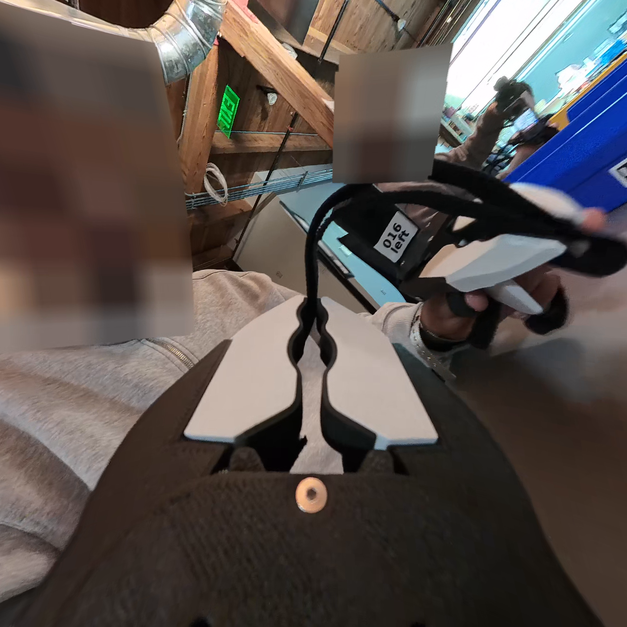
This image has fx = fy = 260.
[INFO] proximity winner point [294, 260] vs point [602, 490]: point [602, 490]
[INFO] point-to-point distance point [294, 260]–point [253, 338] (centimeters): 460.8
[INFO] point-to-point distance point [579, 124]–point [539, 9] (centimeters): 632.0
[INFO] point [159, 545] or point [539, 9] nearer camera: point [159, 545]
[INFO] point [228, 29] depth from viewpoint (centimeters): 182.7
[INFO] larger camera distance point [579, 124] or point [253, 338]: point [579, 124]
[INFO] point [159, 545] → point [228, 29] length (centimeters): 274.4
